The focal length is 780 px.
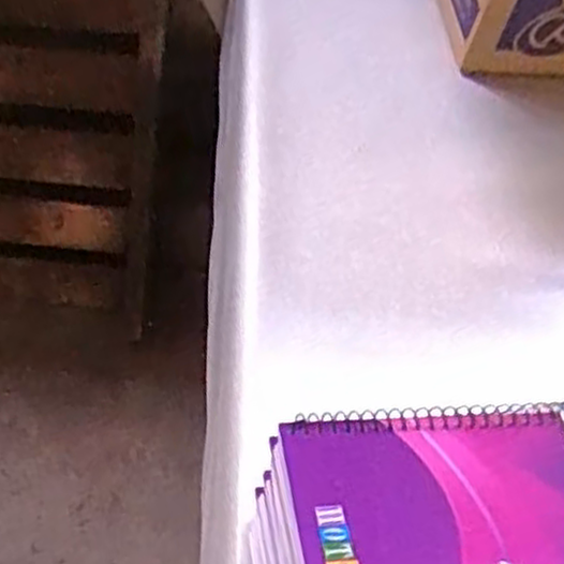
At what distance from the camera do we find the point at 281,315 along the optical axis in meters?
0.534

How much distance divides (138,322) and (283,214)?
0.852 meters

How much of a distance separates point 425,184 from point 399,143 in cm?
4.9

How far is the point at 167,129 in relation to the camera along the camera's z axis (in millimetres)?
1294

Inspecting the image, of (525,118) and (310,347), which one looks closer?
(310,347)

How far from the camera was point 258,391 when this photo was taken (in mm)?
517

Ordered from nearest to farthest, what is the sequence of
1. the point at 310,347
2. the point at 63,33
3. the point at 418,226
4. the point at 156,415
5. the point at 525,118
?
1. the point at 310,347
2. the point at 418,226
3. the point at 525,118
4. the point at 63,33
5. the point at 156,415

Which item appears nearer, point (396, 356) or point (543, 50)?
point (396, 356)

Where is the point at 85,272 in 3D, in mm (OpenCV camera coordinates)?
(-353, -18, 1388)

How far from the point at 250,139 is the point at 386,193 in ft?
0.370

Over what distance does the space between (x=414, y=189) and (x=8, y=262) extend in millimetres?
945

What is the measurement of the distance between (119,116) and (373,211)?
77.9 centimetres

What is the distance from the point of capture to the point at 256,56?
706 millimetres

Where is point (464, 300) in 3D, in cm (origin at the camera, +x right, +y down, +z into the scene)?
(11.8, 1.7, 56.8)

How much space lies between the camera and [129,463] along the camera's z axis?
1.267m

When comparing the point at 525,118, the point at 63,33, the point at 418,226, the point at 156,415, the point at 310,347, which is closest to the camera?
the point at 310,347

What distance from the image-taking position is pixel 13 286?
1382 millimetres

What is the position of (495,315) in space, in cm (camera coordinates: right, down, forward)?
(13.7, 2.6, 56.3)

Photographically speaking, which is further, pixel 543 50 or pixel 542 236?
pixel 543 50

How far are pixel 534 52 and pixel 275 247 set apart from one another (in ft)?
0.946

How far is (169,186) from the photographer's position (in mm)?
1339

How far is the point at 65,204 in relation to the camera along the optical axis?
1.353 meters

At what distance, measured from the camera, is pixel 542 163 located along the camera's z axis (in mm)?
691
